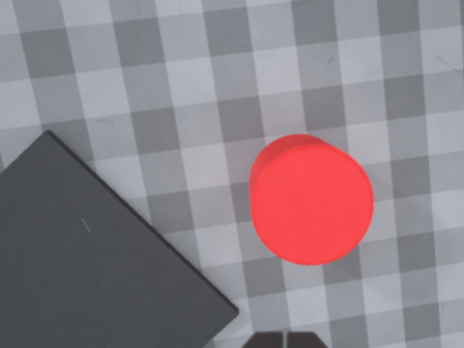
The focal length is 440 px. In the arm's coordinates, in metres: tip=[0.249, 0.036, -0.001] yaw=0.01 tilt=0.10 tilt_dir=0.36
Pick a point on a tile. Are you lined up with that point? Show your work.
Tile: pixel (81, 265)
Spot straight below the gripper: (269, 253)
Error right in the image ≈ -0.071 m
Error up in the image ≈ 0.000 m
Image right, in the arm's axes = (cos(yaw), sin(yaw)) = (cos(0.01), sin(0.01)) = (1.000, 0.010)
Image up, in the arm's axes = (-sin(yaw), cos(yaw)) = (-0.010, 1.000)
Move = error right * image right + error up * image up = -0.071 * (1.000, 0.010) + 0.000 * (-0.010, 1.000) = (-0.071, -0.001) m
Target = tip + move = (0.249, 0.036) + (-0.071, -0.001) = (0.178, 0.035) m
Distance to move = sqrt((-0.071)^2 + (-0.001)^2) = 0.071 m
Lined up (within 0.02 m)? 0.071 >= 0.02, so no
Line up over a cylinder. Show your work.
Cylinder: pixel (308, 200)
Spot straight below the gripper: (269, 253)
Error right in the image ≈ 0.010 m
Error up in the image ≈ 0.031 m
Image right, in the arm's axes = (cos(yaw), sin(yaw)) = (cos(0.01), sin(0.01)) = (1.000, 0.010)
Image up, in the arm's axes = (-sin(yaw), cos(yaw)) = (-0.010, 1.000)
Move = error right * image right + error up * image up = 0.010 * (1.000, 0.010) + 0.031 * (-0.010, 1.000) = (0.010, 0.031) m
Target = tip + move = (0.249, 0.036) + (0.010, 0.031) = (0.259, 0.067) m
Distance to move = sqrt(0.010^2 + 0.031^2) = 0.033 m
Lined up to begin with (within 0.02 m)? 0.033 >= 0.02, so no
